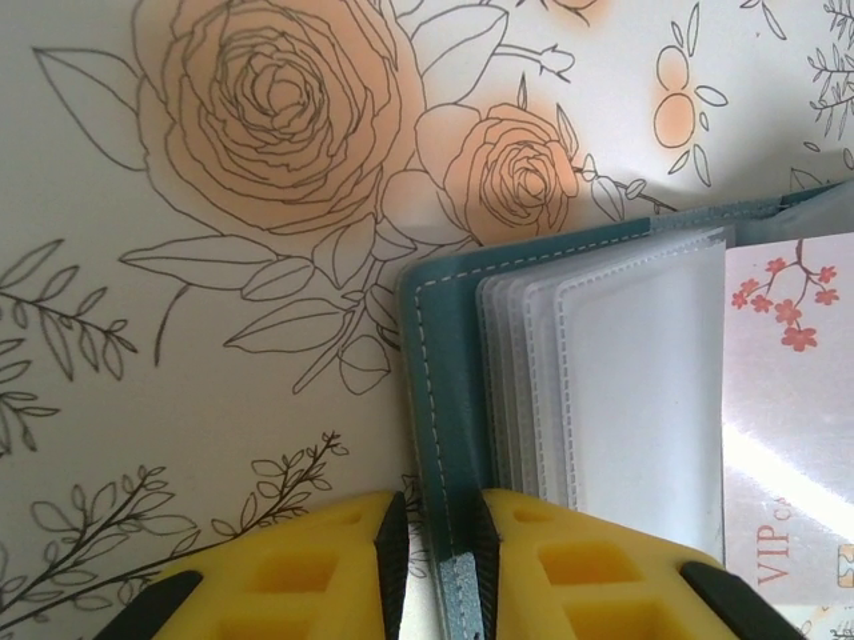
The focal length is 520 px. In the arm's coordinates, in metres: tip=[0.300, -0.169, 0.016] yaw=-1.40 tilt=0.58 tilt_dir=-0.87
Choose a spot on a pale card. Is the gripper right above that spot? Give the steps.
Pale card: pixel (787, 427)
Where the gripper would land: (441, 510)
Error right in the image: about 0.072 m
Error up in the image: about 0.007 m
Image right, in the arm's axes = (cos(yaw), sin(yaw)) = (cos(-1.40), sin(-1.40)) = (0.170, -0.985)
Image up, in the arm's axes = (-sin(yaw), cos(yaw)) = (0.985, 0.170)
Move = error right * image right + error up * image up = 0.072 * (0.170, -0.985) + 0.007 * (0.985, 0.170) = (0.019, -0.070) m
New position = tip + move = (0.300, -0.169) + (0.019, -0.070) = (0.319, -0.239) m
Distance to move = sqrt(0.019^2 + (-0.070)^2) = 0.073 m
Lined up (within 0.02 m)? 0.073 >= 0.02, so no
